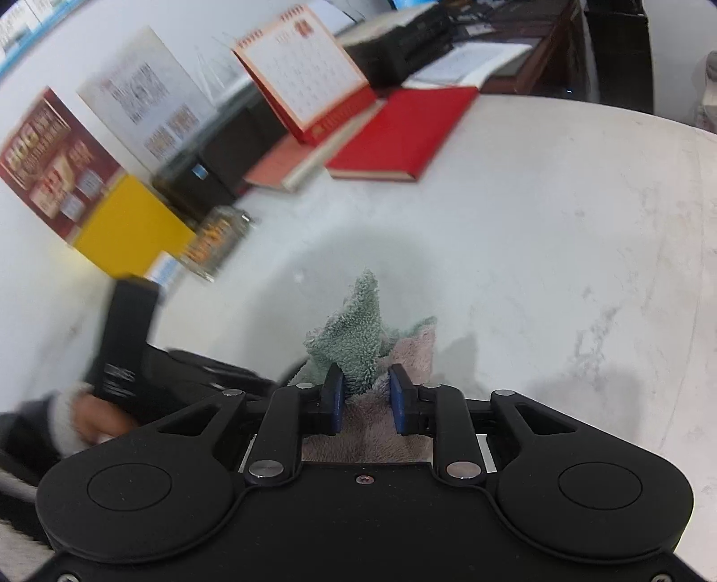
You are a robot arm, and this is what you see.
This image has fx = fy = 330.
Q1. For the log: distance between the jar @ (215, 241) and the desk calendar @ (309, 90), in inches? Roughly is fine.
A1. Approximately 13 inches.

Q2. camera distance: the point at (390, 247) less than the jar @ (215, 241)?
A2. Yes.

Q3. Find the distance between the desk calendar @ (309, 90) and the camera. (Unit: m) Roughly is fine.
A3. Approximately 0.50 meters.

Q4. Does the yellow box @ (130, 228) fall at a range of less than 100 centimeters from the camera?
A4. Yes.

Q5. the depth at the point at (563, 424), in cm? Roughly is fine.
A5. Approximately 7 centimeters.

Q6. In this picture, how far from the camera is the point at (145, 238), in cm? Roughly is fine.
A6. Approximately 57 centimeters.

